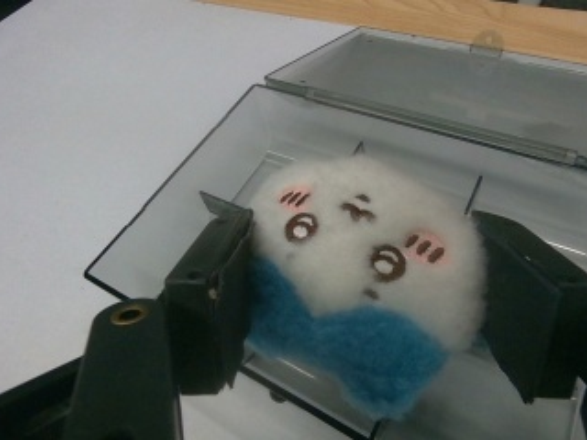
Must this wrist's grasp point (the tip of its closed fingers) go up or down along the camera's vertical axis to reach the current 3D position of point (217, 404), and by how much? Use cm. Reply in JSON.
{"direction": "down", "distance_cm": 6.9}

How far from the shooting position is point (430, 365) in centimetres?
7.0

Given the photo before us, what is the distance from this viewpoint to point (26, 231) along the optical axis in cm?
24.2

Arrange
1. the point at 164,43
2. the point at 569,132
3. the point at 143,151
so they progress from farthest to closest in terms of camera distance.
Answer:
the point at 164,43 > the point at 143,151 > the point at 569,132

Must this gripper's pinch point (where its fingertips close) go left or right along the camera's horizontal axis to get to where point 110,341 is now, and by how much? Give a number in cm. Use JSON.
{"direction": "left", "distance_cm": 4.3}

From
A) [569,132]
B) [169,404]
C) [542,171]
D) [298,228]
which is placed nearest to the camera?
[169,404]

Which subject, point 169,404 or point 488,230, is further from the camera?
point 488,230

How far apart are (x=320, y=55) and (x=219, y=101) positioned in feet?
0.262

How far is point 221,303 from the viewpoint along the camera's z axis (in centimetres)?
6.9

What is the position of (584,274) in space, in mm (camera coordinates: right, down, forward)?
(49, 9, 63)

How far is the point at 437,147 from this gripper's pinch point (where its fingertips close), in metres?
0.093

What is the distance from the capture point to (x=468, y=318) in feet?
0.240

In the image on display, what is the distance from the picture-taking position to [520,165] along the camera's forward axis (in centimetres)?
16.1

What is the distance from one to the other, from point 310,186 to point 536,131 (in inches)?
7.47

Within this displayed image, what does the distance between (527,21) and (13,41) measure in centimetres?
45.4

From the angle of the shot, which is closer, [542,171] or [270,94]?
[542,171]

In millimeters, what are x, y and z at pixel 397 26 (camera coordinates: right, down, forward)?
(87, -162, 327)

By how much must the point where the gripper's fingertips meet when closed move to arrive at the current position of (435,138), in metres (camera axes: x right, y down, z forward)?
(0.048, -0.043, 0.064)

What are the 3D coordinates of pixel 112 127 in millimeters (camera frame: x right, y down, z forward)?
(-125, -64, 285)

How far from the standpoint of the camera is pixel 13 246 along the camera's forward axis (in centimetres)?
23.7

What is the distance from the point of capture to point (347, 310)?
0.070 meters

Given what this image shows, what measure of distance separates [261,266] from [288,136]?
0.532 feet

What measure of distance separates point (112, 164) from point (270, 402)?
0.601 feet

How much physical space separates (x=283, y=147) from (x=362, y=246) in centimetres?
17.0

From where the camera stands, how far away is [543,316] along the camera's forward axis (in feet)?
0.209

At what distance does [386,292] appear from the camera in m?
0.070

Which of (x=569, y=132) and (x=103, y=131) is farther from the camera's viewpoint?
(x=103, y=131)
